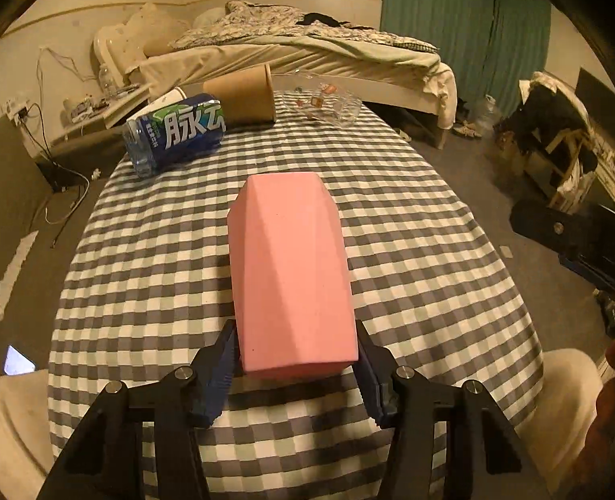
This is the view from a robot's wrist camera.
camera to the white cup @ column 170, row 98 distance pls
~23.7 cm
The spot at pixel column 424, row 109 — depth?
~122.6 cm
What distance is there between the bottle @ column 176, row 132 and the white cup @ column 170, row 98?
~9.1 cm
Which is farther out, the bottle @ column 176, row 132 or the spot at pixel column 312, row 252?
the bottle @ column 176, row 132
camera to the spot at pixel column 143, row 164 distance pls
~20.7 cm
